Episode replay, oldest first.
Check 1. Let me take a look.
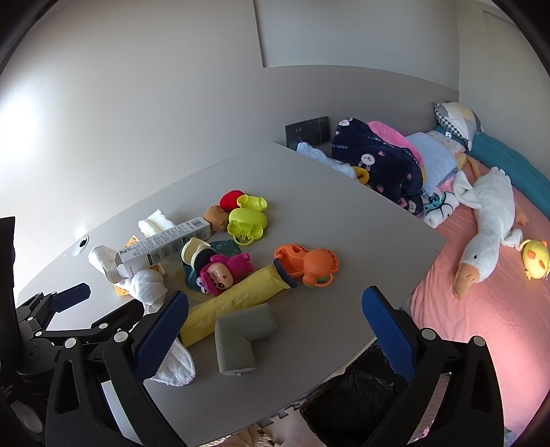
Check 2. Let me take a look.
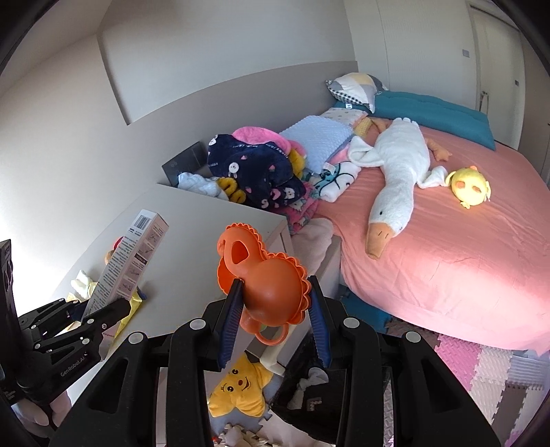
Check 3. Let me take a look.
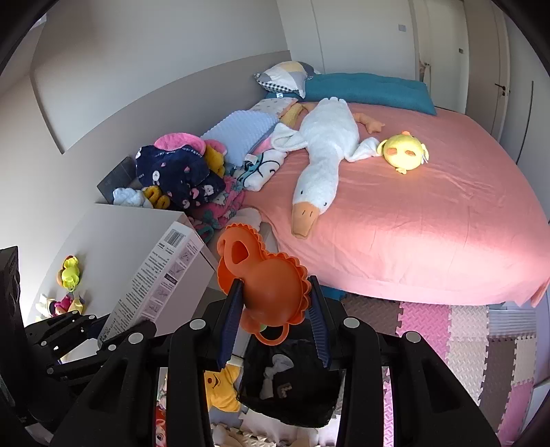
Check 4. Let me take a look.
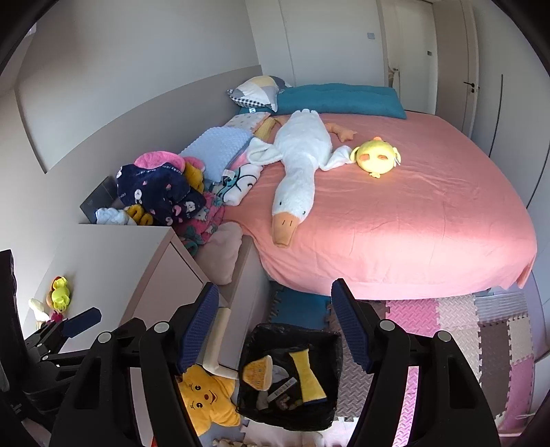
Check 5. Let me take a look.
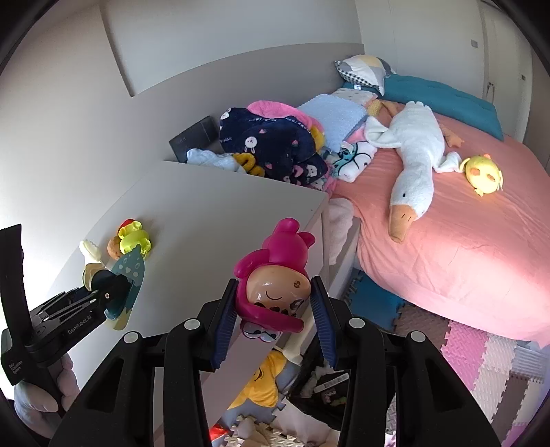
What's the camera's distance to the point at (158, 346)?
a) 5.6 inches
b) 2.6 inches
b)
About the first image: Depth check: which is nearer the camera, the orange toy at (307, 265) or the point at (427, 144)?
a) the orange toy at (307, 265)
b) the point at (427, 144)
a)
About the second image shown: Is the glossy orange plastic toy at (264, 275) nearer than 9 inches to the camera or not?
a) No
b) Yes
b)
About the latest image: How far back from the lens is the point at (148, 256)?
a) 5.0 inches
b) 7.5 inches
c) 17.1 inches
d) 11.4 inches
d)
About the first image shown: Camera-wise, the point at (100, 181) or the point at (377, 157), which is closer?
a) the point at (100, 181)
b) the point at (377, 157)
a)
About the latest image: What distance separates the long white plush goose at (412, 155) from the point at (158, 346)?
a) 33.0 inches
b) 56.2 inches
a)
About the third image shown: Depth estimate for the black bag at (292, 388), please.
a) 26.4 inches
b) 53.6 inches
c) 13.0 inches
a)
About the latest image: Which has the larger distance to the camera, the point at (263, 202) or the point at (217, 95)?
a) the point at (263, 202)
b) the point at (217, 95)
b)
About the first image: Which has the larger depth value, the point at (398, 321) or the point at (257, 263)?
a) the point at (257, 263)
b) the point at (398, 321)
a)
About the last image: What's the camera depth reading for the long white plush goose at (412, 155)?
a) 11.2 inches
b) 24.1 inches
b)
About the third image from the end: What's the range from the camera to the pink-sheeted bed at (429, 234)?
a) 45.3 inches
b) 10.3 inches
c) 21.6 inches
c)
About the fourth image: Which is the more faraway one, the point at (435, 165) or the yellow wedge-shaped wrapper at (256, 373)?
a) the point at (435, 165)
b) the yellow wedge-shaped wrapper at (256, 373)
a)
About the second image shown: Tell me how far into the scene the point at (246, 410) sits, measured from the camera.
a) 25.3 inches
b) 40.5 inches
a)
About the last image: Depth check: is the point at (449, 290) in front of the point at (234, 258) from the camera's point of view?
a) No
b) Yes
a)
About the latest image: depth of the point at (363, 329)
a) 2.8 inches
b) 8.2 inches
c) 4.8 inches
a)
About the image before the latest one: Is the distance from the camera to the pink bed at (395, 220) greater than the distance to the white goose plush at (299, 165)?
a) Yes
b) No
b)
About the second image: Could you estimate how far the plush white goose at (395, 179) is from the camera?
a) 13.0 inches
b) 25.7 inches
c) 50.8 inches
b)
